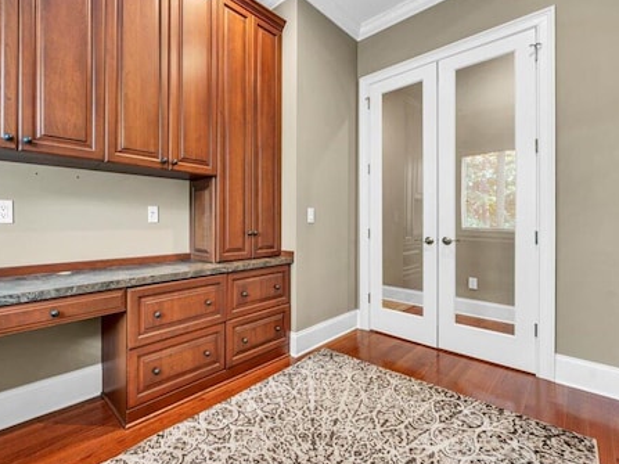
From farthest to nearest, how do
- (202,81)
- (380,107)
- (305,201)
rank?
(380,107)
(305,201)
(202,81)

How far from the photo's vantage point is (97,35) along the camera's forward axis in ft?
5.44

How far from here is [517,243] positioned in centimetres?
273

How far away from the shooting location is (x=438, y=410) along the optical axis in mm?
2106

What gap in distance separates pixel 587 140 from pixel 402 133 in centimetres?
126

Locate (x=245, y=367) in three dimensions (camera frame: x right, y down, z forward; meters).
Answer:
(-0.48, 0.97, 2.40)

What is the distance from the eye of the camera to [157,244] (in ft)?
7.54

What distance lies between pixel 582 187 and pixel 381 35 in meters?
2.12

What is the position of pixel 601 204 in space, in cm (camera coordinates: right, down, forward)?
(179, -18, 245)

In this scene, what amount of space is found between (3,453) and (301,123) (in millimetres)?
2746

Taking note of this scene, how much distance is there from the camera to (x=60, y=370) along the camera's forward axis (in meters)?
1.83

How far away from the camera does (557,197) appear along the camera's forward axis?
2.58m

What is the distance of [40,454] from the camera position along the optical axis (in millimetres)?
1460

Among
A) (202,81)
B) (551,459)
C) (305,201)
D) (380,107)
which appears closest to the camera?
(551,459)

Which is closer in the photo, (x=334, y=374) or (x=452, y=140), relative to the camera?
(x=334, y=374)

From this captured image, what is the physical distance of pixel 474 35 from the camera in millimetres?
2863

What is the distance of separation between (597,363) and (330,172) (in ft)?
7.32

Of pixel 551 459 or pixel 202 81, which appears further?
pixel 202 81

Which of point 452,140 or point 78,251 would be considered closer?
point 78,251

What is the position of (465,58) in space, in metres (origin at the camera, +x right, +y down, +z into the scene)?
(1.21, -1.40, 2.91)

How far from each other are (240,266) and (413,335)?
1.78 metres

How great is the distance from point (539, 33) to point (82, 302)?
11.1 feet

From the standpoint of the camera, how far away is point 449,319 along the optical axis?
3.03 metres
